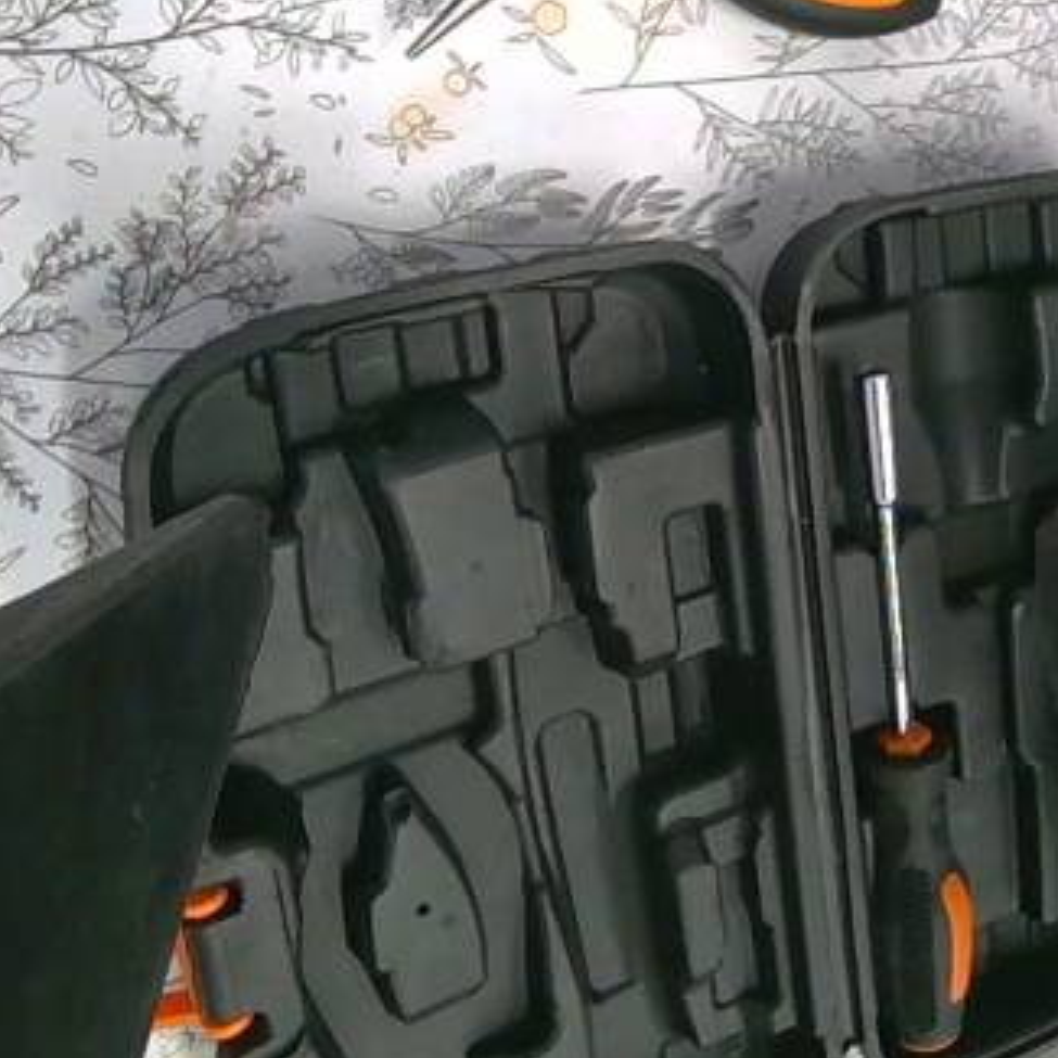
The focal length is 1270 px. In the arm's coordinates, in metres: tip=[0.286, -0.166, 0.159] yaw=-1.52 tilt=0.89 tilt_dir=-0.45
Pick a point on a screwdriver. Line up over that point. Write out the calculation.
Screwdriver: at (919, 883)
Where the gripper would land: (324, 381)
Offset right in the picture ~ 0.148 m
Offset up in the picture ~ -0.145 m
Picture right, in the arm's axes = (cos(yaw), sin(yaw)) = (cos(-1.52), sin(-1.52)) = (0.051, -0.999)
Picture up, in the arm's axes = (-sin(yaw), cos(yaw)) = (0.999, 0.051)
Move = offset right * picture right + offset up * picture up = 0.148 * (0.051, -0.999) + (-0.145) * (0.999, 0.051) = (-0.137, -0.155) m
Target = tip + move = (0.286, -0.166) + (-0.137, -0.155) = (0.149, -0.321) m
Distance to move = sqrt((-0.137)**2 + (-0.155)**2) = 0.207 m
Lined up to begin with (within 0.02 m)? 0.207 >= 0.02, so no
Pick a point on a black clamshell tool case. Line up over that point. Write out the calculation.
Black clamshell tool case: at (535, 844)
Where the gripper would land: (324, 381)
Offset right in the picture ~ 0.044 m
Offset up in the picture ~ -0.114 m
Picture right, in the arm's axes = (cos(yaw), sin(yaw)) = (cos(-1.52), sin(-1.52)) = (0.051, -0.999)
Picture up, in the arm's axes = (-sin(yaw), cos(yaw)) = (0.999, 0.051)
Move = offset right * picture right + offset up * picture up = 0.044 * (0.051, -0.999) + (-0.114) * (0.999, 0.051) = (-0.112, -0.050) m
Target = tip + move = (0.286, -0.166) + (-0.112, -0.050) = (0.174, -0.216) m
Distance to move = sqrt((-0.112)**2 + (-0.050)**2) = 0.123 m
Lined up to begin with (within 0.02 m)? 0.123 >= 0.02, so no
